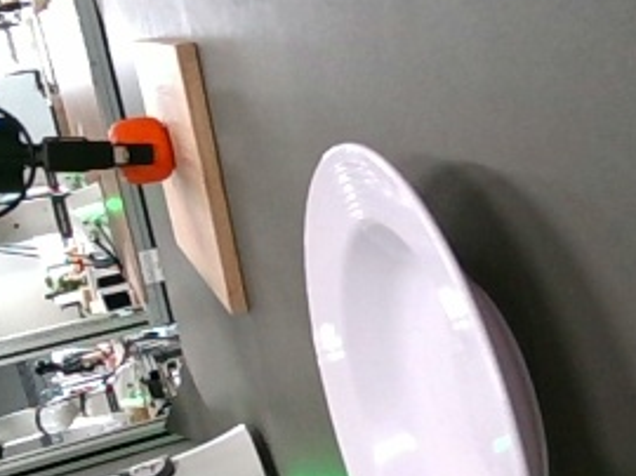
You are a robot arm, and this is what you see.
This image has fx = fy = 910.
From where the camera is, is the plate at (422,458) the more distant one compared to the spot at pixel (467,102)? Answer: Yes
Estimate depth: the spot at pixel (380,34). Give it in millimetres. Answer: 371 millimetres
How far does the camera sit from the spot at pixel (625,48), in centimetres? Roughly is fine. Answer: 22 centimetres
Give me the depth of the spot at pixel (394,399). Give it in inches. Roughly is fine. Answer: 16 inches
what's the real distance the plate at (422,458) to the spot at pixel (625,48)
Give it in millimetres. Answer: 226 millimetres
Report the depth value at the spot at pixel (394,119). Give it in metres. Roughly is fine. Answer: 0.38 metres
